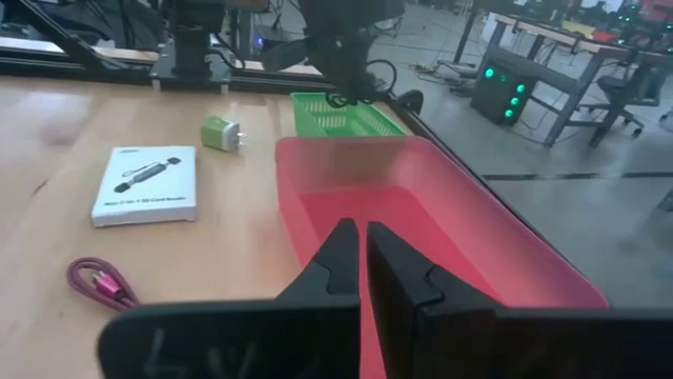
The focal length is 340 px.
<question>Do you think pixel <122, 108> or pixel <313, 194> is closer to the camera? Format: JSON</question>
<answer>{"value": "pixel <313, 194>"}</answer>
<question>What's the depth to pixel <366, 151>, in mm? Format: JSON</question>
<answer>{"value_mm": 394}</answer>
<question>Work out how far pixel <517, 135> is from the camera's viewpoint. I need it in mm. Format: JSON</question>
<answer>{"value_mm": 3092}</answer>
